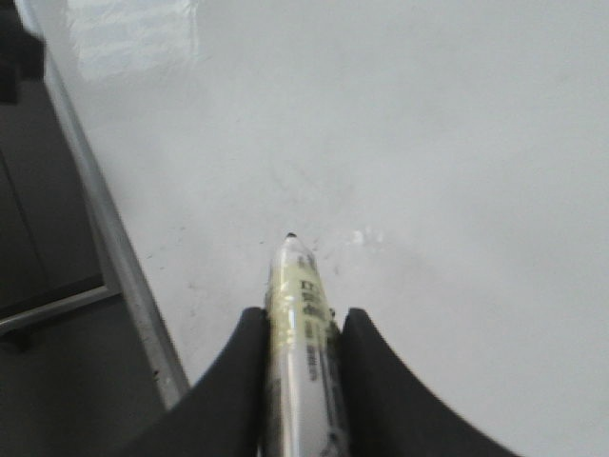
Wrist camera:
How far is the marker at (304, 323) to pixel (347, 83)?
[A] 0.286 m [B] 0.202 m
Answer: [B]
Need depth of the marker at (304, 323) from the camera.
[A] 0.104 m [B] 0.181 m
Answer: [A]
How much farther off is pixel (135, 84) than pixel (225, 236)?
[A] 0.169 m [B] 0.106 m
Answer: [B]
